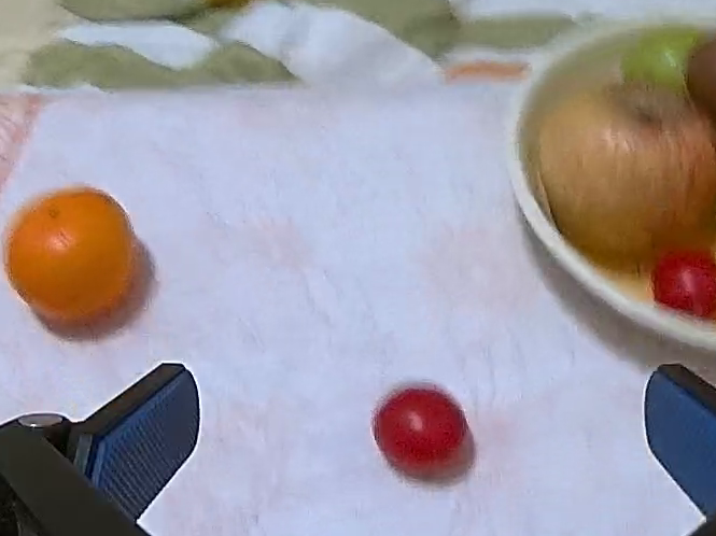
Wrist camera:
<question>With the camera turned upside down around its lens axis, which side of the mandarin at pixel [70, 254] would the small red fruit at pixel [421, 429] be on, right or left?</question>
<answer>left</answer>
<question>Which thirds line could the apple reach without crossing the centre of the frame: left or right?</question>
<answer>right</answer>
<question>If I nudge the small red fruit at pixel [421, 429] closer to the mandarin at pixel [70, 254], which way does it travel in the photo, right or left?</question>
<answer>left</answer>
